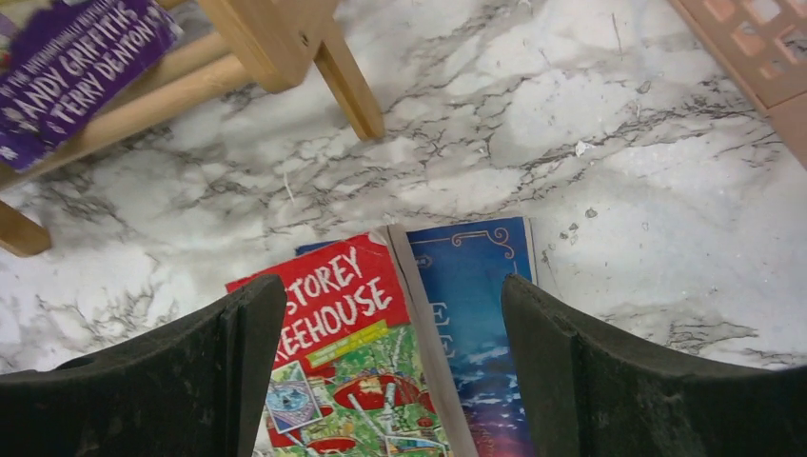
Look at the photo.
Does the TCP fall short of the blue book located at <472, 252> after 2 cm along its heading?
yes
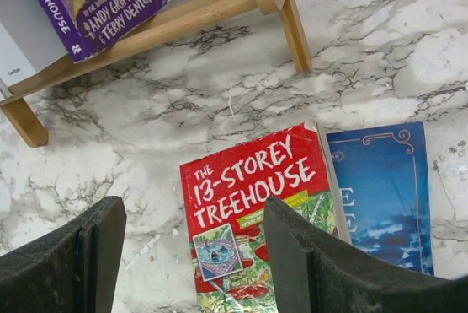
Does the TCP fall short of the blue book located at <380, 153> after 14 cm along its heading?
no
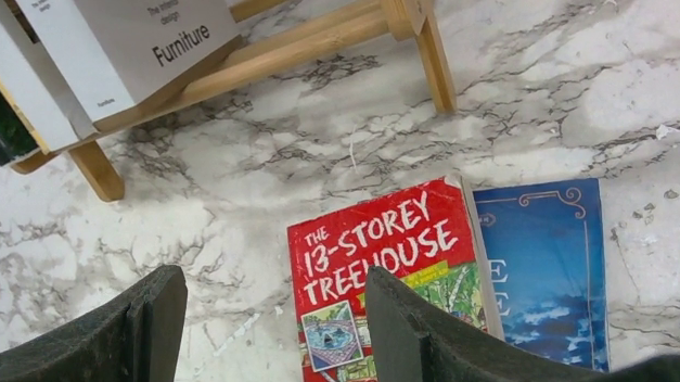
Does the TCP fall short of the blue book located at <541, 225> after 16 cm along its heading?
no
